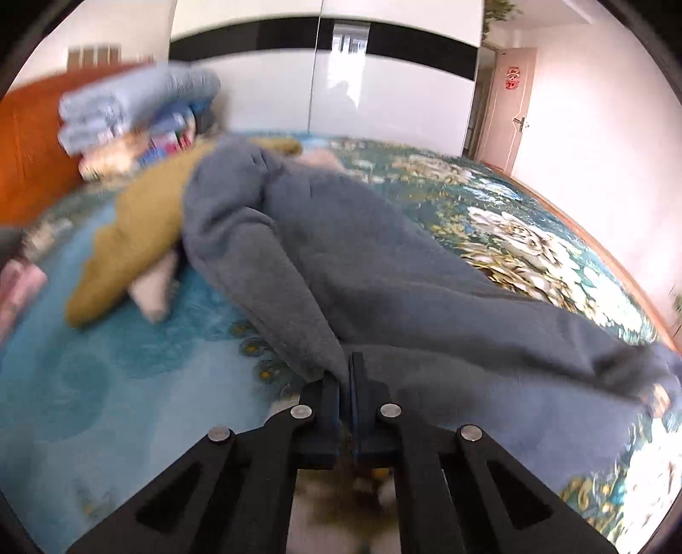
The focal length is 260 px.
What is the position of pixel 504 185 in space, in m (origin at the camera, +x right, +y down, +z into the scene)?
(0.643, -0.423, 0.814)

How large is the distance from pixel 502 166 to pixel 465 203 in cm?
269.9

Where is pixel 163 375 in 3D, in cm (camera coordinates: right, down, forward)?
(-13.6, 6.3, 16.1)

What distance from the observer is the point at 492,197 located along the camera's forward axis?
616 millimetres

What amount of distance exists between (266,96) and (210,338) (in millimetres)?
1681

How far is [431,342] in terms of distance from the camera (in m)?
0.157

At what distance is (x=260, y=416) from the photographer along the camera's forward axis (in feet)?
0.496

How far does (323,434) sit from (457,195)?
2.074 ft

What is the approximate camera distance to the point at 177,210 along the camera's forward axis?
9.28 inches

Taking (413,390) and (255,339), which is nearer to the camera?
(413,390)

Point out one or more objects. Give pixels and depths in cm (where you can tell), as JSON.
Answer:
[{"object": "door", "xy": [507, 98], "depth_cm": 190.2}, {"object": "orange headboard", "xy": [29, 145]}, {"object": "white wardrobe", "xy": [319, 93], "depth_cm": 125.4}]

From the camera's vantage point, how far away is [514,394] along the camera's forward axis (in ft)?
0.429

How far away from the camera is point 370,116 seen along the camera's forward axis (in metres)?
1.356

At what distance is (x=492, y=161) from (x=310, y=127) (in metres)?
2.370

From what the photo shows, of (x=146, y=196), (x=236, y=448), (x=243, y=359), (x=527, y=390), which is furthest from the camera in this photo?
(x=146, y=196)

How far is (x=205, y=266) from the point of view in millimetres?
152

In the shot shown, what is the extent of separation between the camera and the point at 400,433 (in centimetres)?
6.6

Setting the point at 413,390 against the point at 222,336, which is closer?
the point at 413,390
